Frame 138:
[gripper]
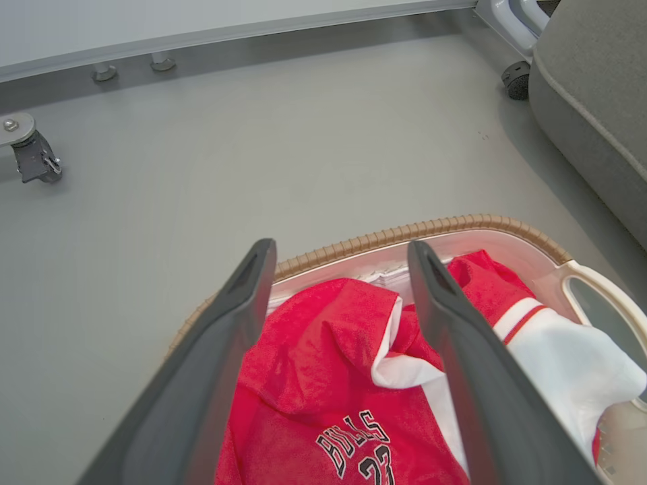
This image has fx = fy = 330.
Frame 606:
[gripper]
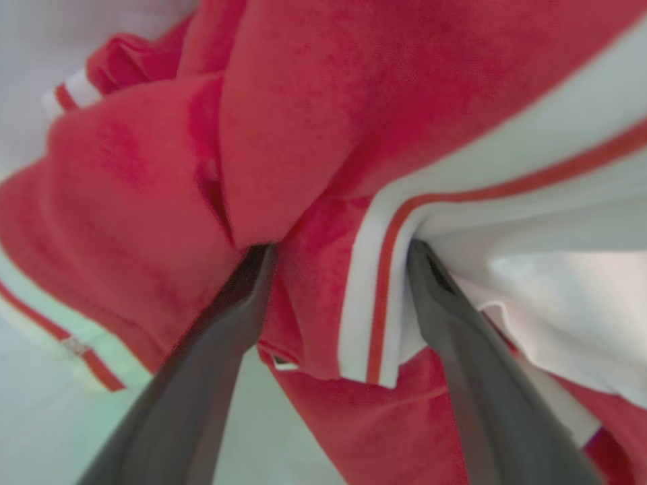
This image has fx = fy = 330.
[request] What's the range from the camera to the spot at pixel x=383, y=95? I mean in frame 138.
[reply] ~532 millimeters
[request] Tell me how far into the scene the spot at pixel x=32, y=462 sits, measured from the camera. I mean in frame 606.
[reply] ~109 millimeters
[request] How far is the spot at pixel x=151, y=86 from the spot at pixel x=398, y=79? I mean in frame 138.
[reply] ~407 millimeters
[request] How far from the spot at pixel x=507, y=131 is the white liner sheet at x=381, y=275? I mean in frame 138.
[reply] ~400 millimeters
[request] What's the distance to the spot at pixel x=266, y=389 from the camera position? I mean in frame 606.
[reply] ~125 millimeters
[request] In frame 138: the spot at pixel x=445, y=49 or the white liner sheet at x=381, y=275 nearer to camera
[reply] the white liner sheet at x=381, y=275
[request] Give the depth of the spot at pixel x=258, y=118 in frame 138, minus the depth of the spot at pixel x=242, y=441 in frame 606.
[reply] 369 millimeters
